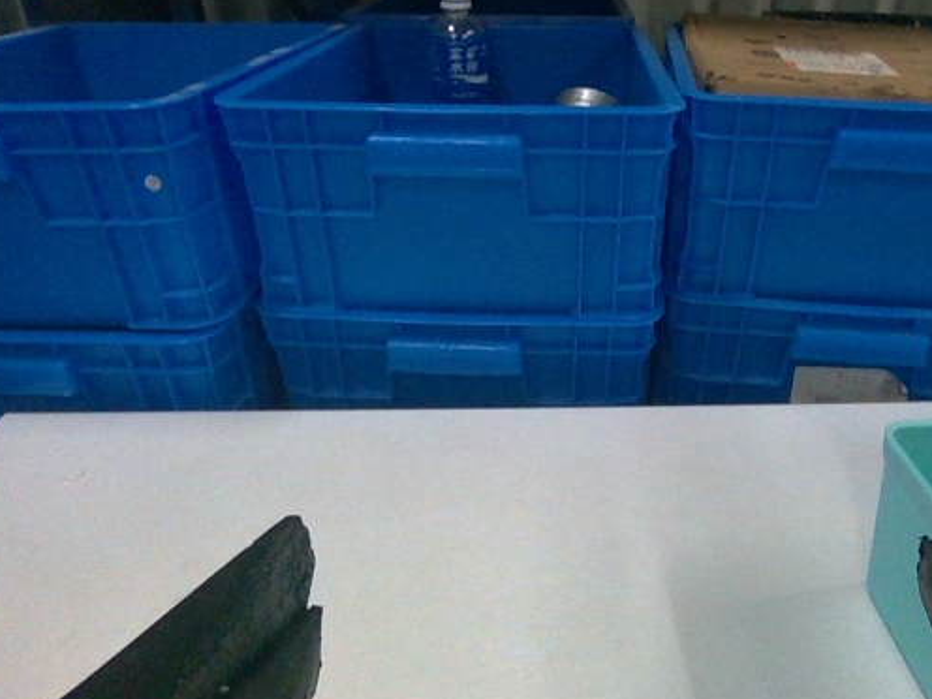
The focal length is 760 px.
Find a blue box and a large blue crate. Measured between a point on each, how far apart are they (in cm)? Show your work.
Blue box: pixel (359, 359), depth: about 60.0 cm
Large blue crate: pixel (517, 203), depth: about 53.2 cm
Difference in the image plane: about 16.9 cm
Depth difference = 60.0 - 53.2 = 6.8 cm
Straight-line distance = sqrt(difference in the image plane^2 + depth difference^2) = sqrt(16.9^2 + 6.8^2) = 18.2 cm
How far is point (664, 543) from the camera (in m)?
0.450
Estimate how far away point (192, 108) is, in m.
0.493
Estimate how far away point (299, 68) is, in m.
0.617
